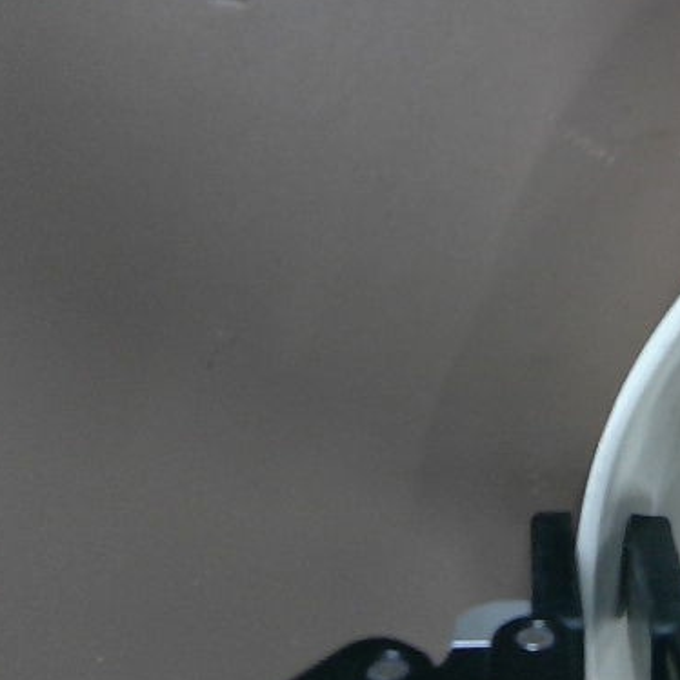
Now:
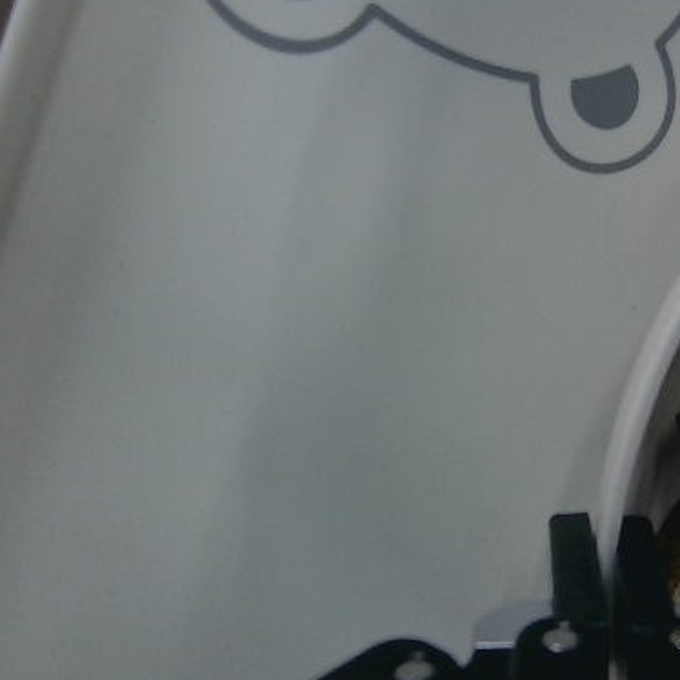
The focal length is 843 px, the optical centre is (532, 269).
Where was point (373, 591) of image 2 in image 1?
out of view
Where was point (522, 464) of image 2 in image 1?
out of view
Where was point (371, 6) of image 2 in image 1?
out of view
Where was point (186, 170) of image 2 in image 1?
out of view
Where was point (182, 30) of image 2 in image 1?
out of view
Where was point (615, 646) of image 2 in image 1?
on the gripper
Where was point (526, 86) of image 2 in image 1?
out of view
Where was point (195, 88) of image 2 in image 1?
out of view
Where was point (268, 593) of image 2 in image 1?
out of view
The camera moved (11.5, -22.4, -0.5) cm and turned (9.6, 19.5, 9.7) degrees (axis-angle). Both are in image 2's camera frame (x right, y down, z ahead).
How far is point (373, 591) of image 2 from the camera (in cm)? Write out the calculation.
Same point in image 1: out of view, so can't triangulate
Estimated depth: about 17.2 cm
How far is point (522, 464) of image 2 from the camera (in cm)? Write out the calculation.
Same point in image 1: out of view, so can't triangulate
Estimated depth: about 18.4 cm
